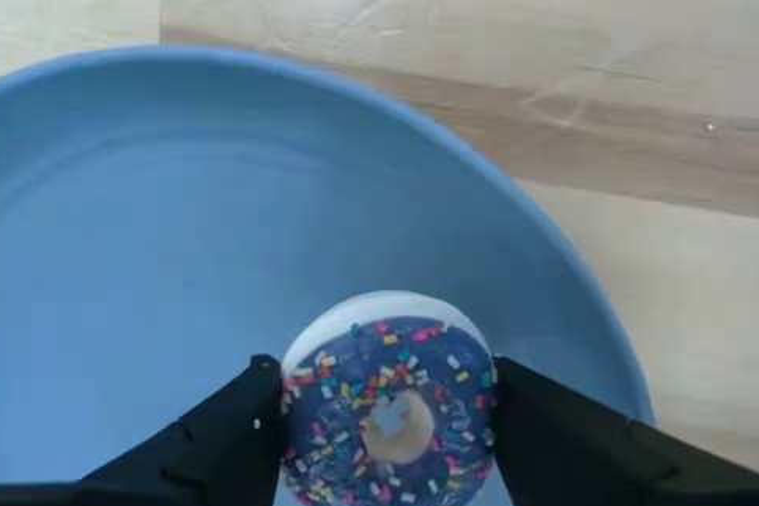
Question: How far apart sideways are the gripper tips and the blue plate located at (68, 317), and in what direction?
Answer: That's 8.0 cm to the left.

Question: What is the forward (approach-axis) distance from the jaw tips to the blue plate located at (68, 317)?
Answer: About 2.5 cm, forward only.

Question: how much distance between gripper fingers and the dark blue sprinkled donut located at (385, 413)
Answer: Approximately 1.9 cm.

